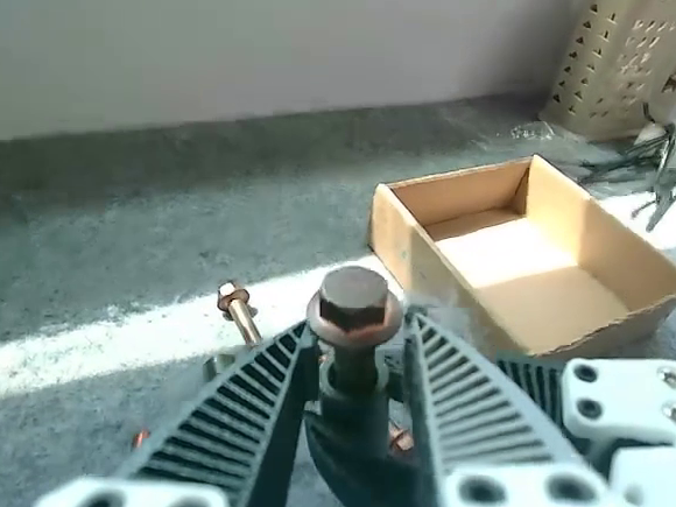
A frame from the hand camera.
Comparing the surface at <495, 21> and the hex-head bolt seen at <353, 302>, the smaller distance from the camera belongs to the hex-head bolt seen at <353, 302>.
